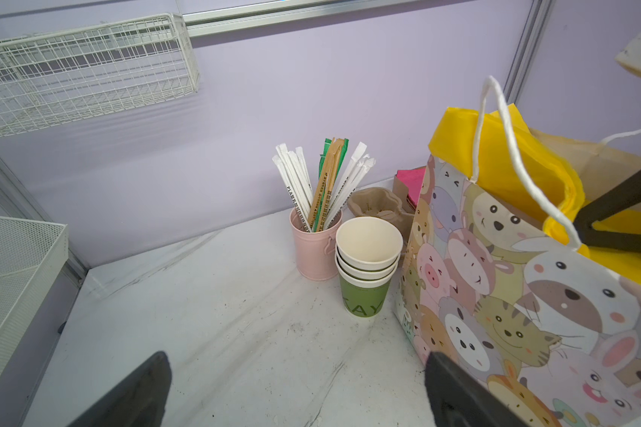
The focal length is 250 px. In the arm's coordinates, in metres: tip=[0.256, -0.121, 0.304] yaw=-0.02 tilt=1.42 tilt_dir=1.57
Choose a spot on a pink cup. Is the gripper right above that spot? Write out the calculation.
Pink cup: at (313, 244)
Where the gripper would land: below the image
Gap right in the image ≈ 0.006 m
Gap up in the image ≈ 0.282 m
Image right, in the arm's axes = (cos(yaw), sin(yaw)) = (cos(-0.02), sin(-0.02)) = (1.000, -0.020)
Image up, in the arm's axes = (-sin(yaw), cos(yaw)) = (0.020, 1.000)
Move = gap right × image right + gap up × image up = 0.006 × (1.000, -0.020) + 0.282 × (0.020, 1.000) = (0.012, 0.282) m
Goal = tip + move = (0.256, -0.121) + (0.012, 0.282) = (0.268, 0.161) m
Distance to move = √(0.012² + 0.282²) = 0.282 m
Lined up (within 0.02 m)? 0.282 ≥ 0.02, so no
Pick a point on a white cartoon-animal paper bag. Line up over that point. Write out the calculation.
White cartoon-animal paper bag: at (557, 333)
Where the gripper would land: below the image
Gap right in the image ≈ 0.156 m
Gap up in the image ≈ 0.043 m
Image right, in the arm's axes = (cos(yaw), sin(yaw)) = (cos(-0.02), sin(-0.02)) = (1.000, -0.020)
Image up, in the arm's axes = (-sin(yaw), cos(yaw)) = (0.020, 1.000)
Move = gap right × image right + gap up × image up = 0.156 × (1.000, -0.020) + 0.043 × (0.020, 1.000) = (0.157, 0.040) m
Goal = tip + move = (0.256, -0.121) + (0.157, 0.040) = (0.413, -0.081) m
Distance to move = √(0.157² + 0.040²) = 0.162 m
Lined up already (within 0.02 m)? 0.162 ≥ 0.02, so no
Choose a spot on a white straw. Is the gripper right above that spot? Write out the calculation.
White straw: at (275, 159)
Where the gripper would land: below the image
Gap right in the image ≈ -0.048 m
Gap up in the image ≈ 0.381 m
Image right, in the arm's axes = (cos(yaw), sin(yaw)) = (cos(-0.02), sin(-0.02)) = (1.000, -0.020)
Image up, in the arm's axes = (-sin(yaw), cos(yaw)) = (0.020, 1.000)
Move = gap right × image right + gap up × image up = -0.048 × (1.000, -0.020) + 0.381 × (0.020, 1.000) = (-0.040, 0.382) m
Goal = tip + move = (0.256, -0.121) + (-0.040, 0.382) = (0.216, 0.261) m
Distance to move = √((-0.040)² + 0.382²) = 0.384 m
Lined up (within 0.02 m)? 0.384 ≥ 0.02, so no
